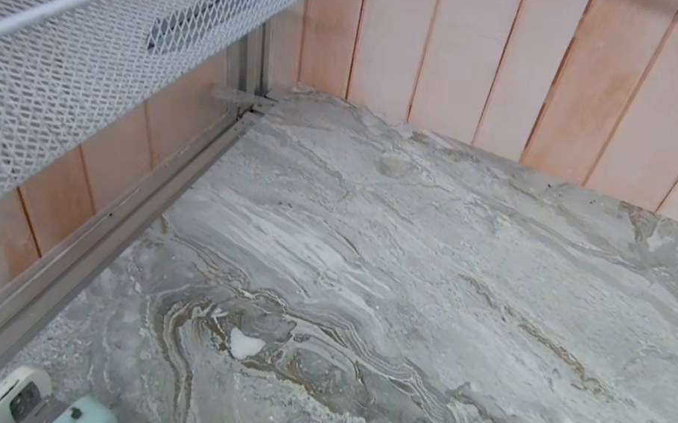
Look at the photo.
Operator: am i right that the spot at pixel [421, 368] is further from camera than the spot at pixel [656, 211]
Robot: no
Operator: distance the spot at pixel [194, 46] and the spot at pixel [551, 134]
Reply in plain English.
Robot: Straight line: 355 mm.
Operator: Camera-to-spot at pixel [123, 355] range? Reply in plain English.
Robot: About 273 mm.
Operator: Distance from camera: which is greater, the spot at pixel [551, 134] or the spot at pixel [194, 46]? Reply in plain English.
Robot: The spot at pixel [551, 134].
